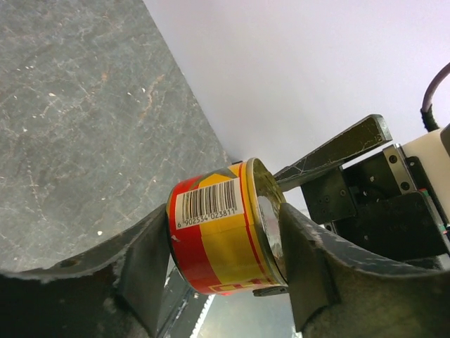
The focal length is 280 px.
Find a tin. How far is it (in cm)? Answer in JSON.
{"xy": [223, 230], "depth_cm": 11.4}
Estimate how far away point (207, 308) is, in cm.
57.1
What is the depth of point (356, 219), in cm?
21.1
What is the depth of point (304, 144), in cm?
78.6
